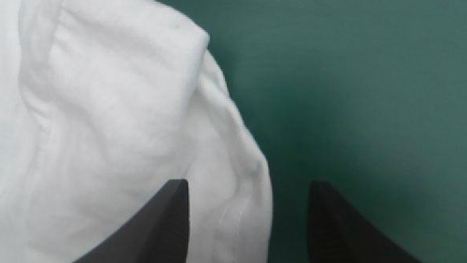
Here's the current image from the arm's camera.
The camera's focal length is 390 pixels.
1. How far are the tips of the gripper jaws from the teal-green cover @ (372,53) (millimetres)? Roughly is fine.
From the end effector fingertips to the teal-green cover @ (372,53) it is 72 millimetres.
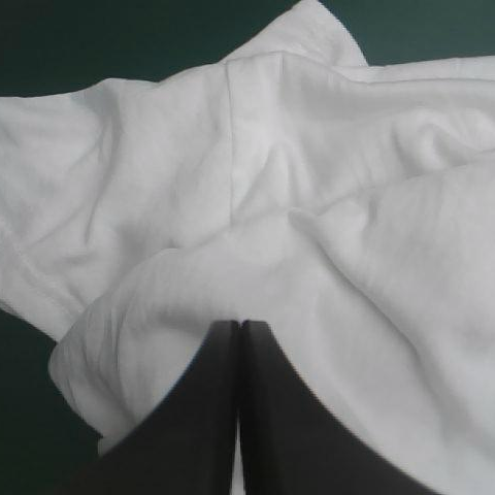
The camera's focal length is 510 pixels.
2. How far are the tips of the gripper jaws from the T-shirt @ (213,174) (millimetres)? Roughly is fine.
From the end effector fingertips to the T-shirt @ (213,174) it is 89 millimetres.
